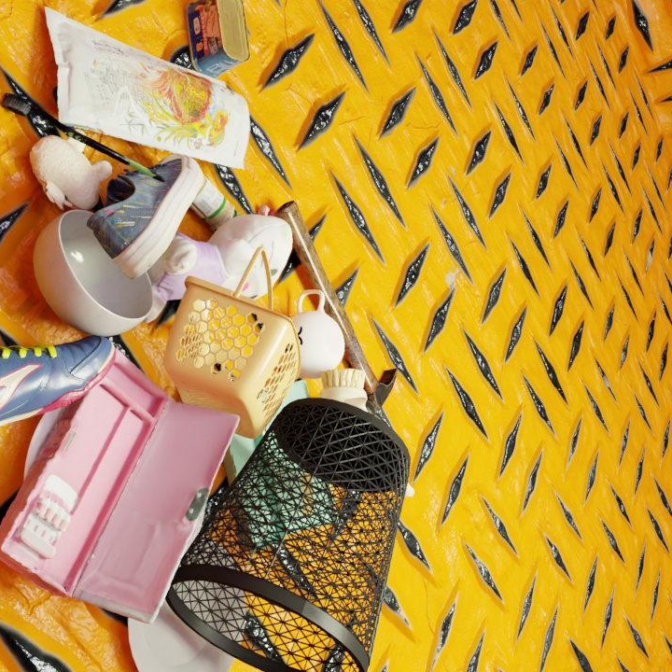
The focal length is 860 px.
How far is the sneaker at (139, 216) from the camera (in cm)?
90.9
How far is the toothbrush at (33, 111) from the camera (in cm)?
87.5
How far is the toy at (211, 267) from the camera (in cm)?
99.2
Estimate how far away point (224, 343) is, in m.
0.88
